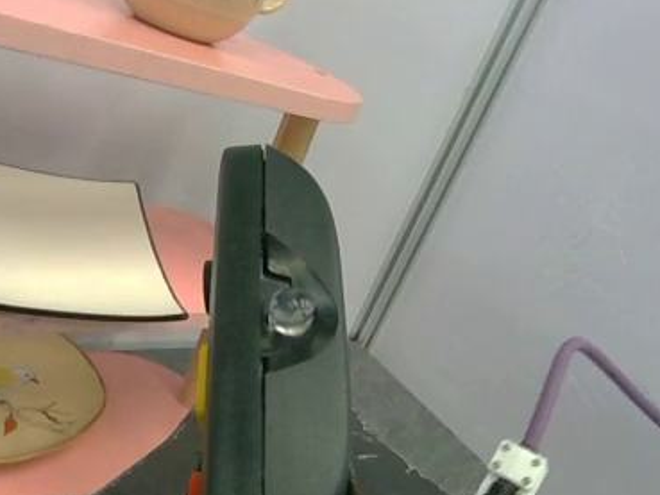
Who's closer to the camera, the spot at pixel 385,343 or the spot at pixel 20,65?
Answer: spot at pixel 20,65
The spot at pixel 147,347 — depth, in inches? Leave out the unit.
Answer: 31.2
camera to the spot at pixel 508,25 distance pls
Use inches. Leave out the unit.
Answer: 35.6
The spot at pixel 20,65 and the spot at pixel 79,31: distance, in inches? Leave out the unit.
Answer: 10.9
